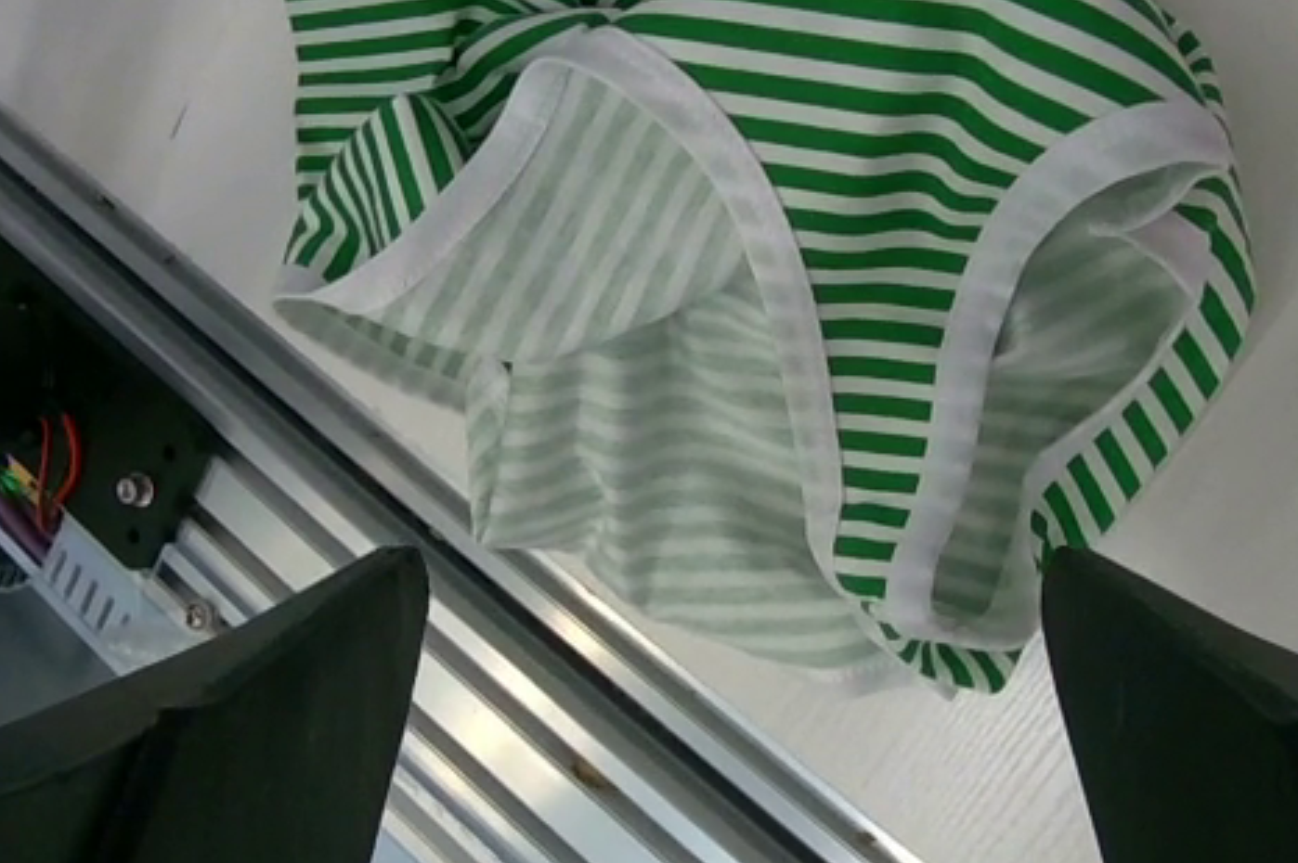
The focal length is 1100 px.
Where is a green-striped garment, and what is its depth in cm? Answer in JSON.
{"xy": [767, 143], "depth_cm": 24.7}
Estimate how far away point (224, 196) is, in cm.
40.7
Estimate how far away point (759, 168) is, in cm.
25.0
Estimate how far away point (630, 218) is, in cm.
26.9
